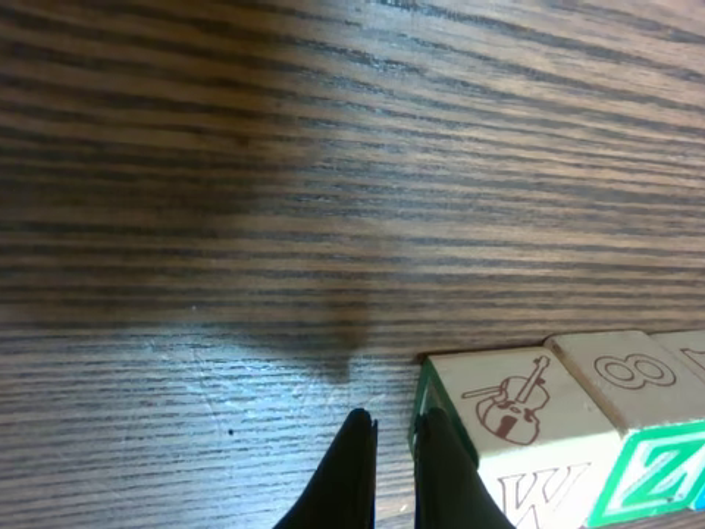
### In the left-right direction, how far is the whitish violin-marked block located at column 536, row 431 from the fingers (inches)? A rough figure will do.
right 1 inch

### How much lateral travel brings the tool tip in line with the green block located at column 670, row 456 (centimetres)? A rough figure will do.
right 6 centimetres

